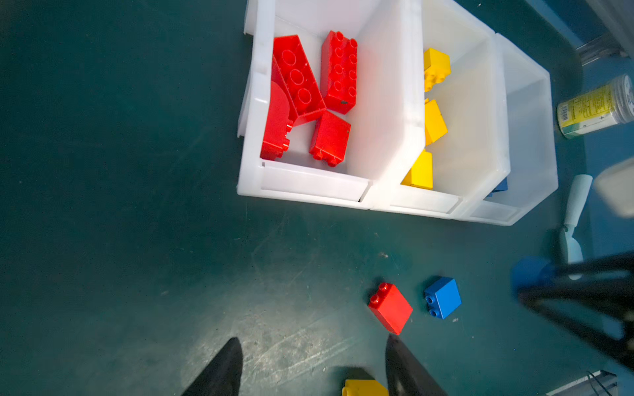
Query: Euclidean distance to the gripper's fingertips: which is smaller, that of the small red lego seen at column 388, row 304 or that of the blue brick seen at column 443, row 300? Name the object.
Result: small red lego
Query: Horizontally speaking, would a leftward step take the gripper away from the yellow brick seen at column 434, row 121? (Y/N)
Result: Y
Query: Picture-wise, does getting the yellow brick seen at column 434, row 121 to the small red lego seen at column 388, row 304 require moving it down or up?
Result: down
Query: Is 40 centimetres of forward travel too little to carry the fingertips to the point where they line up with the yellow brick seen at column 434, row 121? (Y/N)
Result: N
